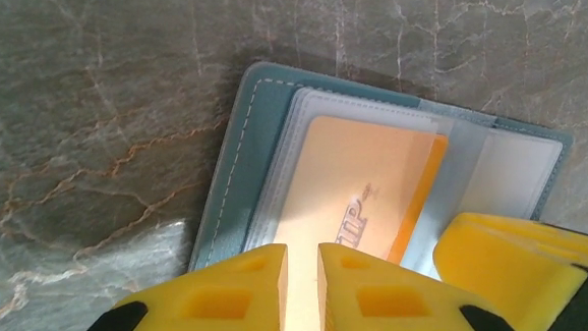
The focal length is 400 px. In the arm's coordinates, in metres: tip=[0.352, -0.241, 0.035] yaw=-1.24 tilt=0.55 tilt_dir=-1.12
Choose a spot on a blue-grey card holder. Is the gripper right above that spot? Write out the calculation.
Blue-grey card holder: pixel (236, 164)
Where the gripper would land: (276, 230)
Gap right in the picture: about -0.008 m
Gap up in the picture: about 0.021 m
Picture right, in the arm's axes = (cos(yaw), sin(yaw)) = (cos(-1.24), sin(-1.24)) = (0.325, -0.946)
Picture up, in the arm's axes = (-sin(yaw), cos(yaw)) = (0.946, 0.325)
Move = gap right * picture right + gap up * picture up = -0.008 * (0.325, -0.946) + 0.021 * (0.946, 0.325) = (0.017, 0.014) m
New position = tip + move = (0.352, -0.241) + (0.017, 0.014) = (0.369, -0.227) m
Length of the move = sqrt(0.017^2 + 0.014^2) = 0.022 m
Lined up (within 0.02 m)? 0.022 >= 0.02, so no
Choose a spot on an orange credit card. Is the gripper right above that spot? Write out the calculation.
Orange credit card: pixel (373, 175)
Where the gripper would land: (276, 230)
Gap right in the picture: about 0.031 m
Gap up in the picture: about 0.007 m
Picture right, in the arm's axes = (cos(yaw), sin(yaw)) = (cos(-1.24), sin(-1.24)) = (0.325, -0.946)
Picture up, in the arm's axes = (-sin(yaw), cos(yaw)) = (0.946, 0.325)
Move = gap right * picture right + gap up * picture up = 0.031 * (0.325, -0.946) + 0.007 * (0.946, 0.325) = (0.017, -0.027) m
New position = tip + move = (0.352, -0.241) + (0.017, -0.027) = (0.369, -0.268) m
Length of the move = sqrt(0.017^2 + (-0.027)^2) = 0.032 m
Lined up (within 0.02 m)? 0.032 >= 0.02, so no
